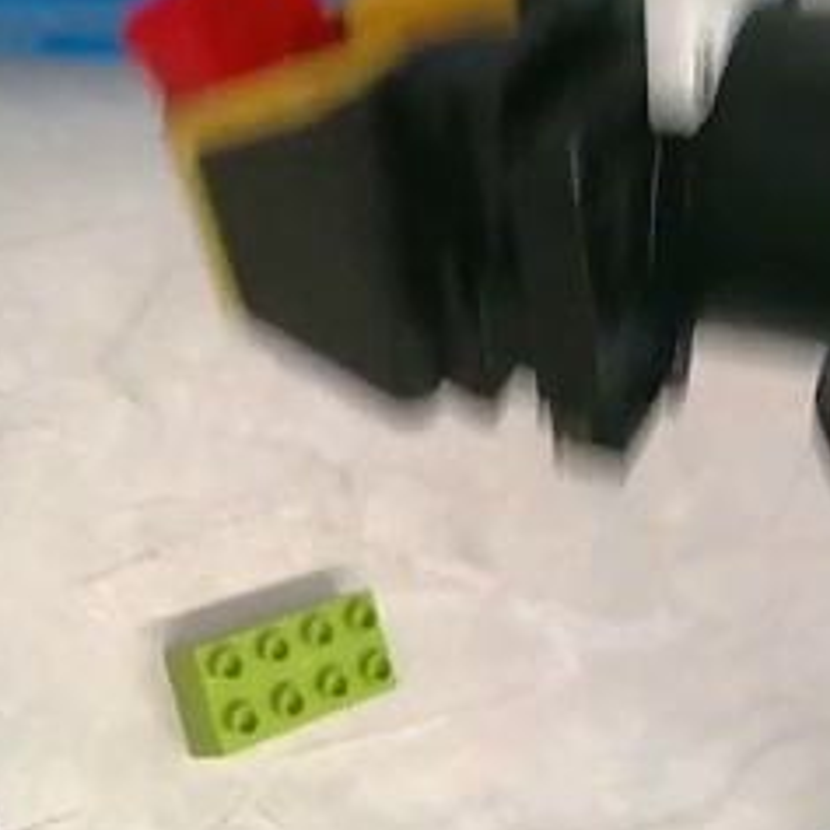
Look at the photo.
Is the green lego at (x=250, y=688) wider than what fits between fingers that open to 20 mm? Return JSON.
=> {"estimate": true}
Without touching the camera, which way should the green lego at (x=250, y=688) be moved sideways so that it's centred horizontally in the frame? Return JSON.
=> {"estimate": "right"}
